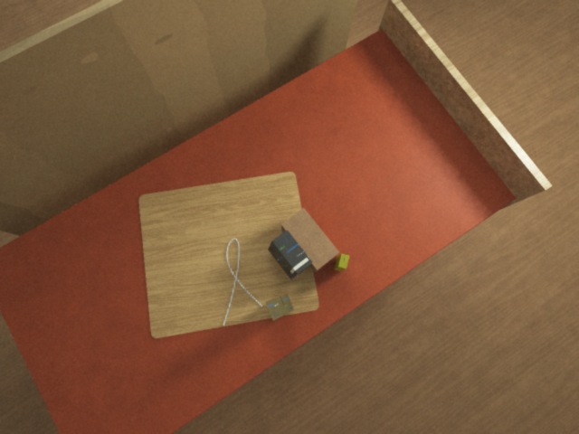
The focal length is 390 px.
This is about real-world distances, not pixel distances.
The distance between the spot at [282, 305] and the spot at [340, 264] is 16.0 centimeters.
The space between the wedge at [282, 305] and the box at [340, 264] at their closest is 12.8 centimeters.
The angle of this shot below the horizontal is 77 deg.
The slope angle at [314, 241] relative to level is 0 deg.
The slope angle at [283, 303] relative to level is 69 deg.
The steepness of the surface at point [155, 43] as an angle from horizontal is 90 deg.
